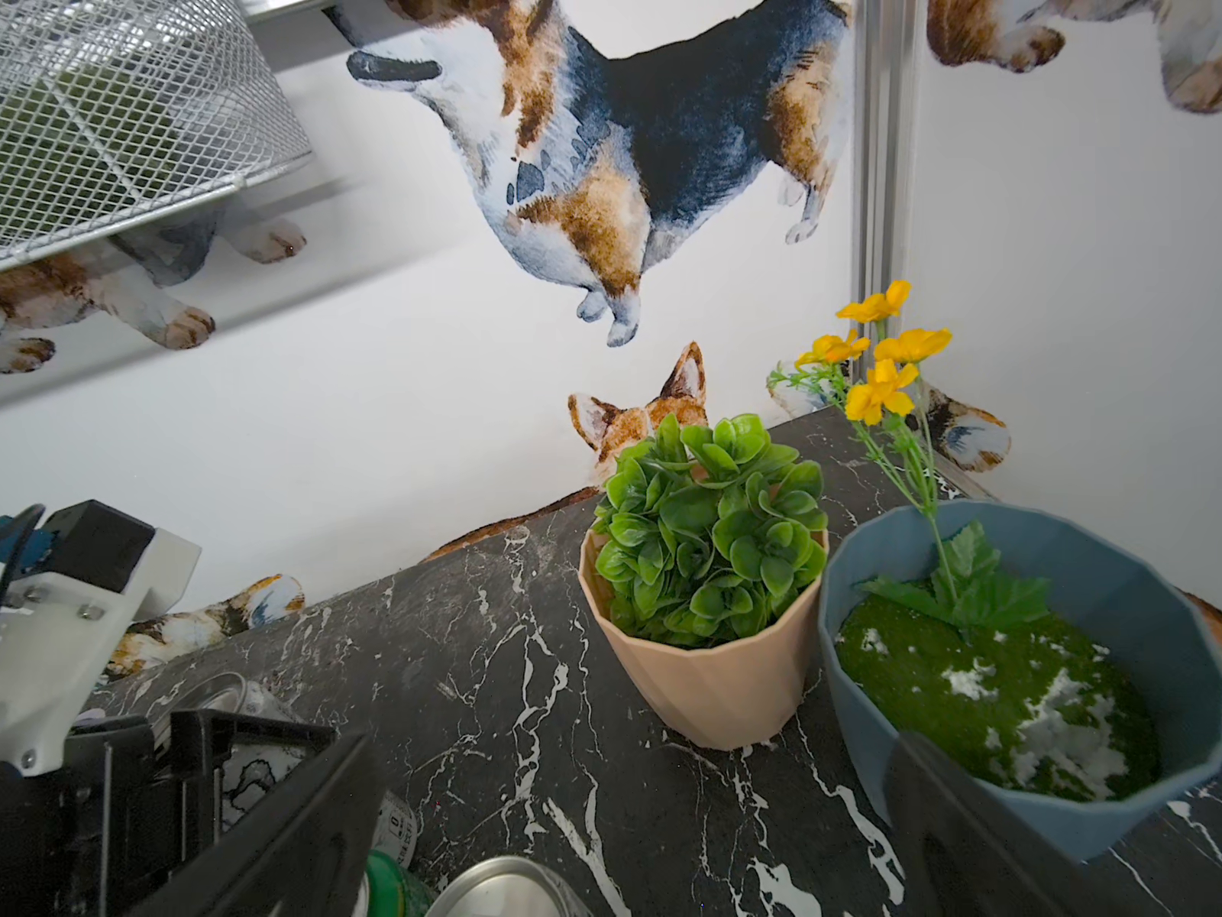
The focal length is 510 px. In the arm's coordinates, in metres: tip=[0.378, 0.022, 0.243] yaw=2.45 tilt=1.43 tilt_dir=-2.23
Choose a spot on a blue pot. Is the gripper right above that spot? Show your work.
Blue pot: at (1110, 594)
Spot straight below the gripper: below the image
Gap right in the image ≈ 0.184 m
Gap up in the image ≈ 0.108 m
Image right, in the arm's axes = (cos(yaw), sin(yaw)) = (cos(2.45), sin(2.45)) = (-0.770, 0.638)
Image up, in the arm's axes = (-sin(yaw), cos(yaw)) = (-0.638, -0.770)
Move = gap right × image right + gap up × image up = 0.184 × (-0.770, 0.638) + 0.108 × (-0.638, -0.770) = (-0.211, 0.034) m
Target = tip + move = (0.378, 0.022) + (-0.211, 0.034) = (0.167, 0.056) m
Distance to move = √((-0.211)² + 0.034²) = 0.214 m
Lined up (within 0.02 m)? 0.214 ≥ 0.02, so no
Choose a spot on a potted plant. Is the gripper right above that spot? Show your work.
Potted plant: at (703, 555)
Spot straight below the gripper: below the image
Gap right in the image ≈ 0.011 m
Gap up in the image ≈ 0.136 m
Image right, in the arm's axes = (cos(yaw), sin(yaw)) = (cos(2.45), sin(2.45)) = (-0.770, 0.638)
Image up, in the arm's axes = (-sin(yaw), cos(yaw)) = (-0.638, -0.770)
Move = gap right × image right + gap up × image up = 0.011 × (-0.770, 0.638) + 0.136 × (-0.638, -0.770) = (-0.095, -0.098) m
Target = tip + move = (0.378, 0.022) + (-0.095, -0.098) = (0.283, -0.076) m
Distance to move = √((-0.095)² + (-0.098)²) = 0.136 m
Lined up (within 0.02 m)? 0.136 ≥ 0.02, so no
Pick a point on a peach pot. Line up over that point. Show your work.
Peach pot: at (724, 695)
Spot straight below the gripper: below the image
Gap right in the image ≈ 0.008 m
Gap up in the image ≈ 0.100 m
Image right, in the arm's axes = (cos(yaw), sin(yaw)) = (cos(2.45), sin(2.45)) = (-0.770, 0.638)
Image up, in the arm's axes = (-sin(yaw), cos(yaw)) = (-0.638, -0.770)
Move = gap right × image right + gap up × image up = 0.008 × (-0.770, 0.638) + 0.100 × (-0.638, -0.770) = (-0.070, -0.072) m
Target = tip + move = (0.378, 0.022) + (-0.070, -0.072) = (0.308, -0.050) m
Distance to move = √((-0.070)² + (-0.072)²) = 0.100 m
Lined up to begin with (within 0.02 m)? 0.100 ≥ 0.02, so no
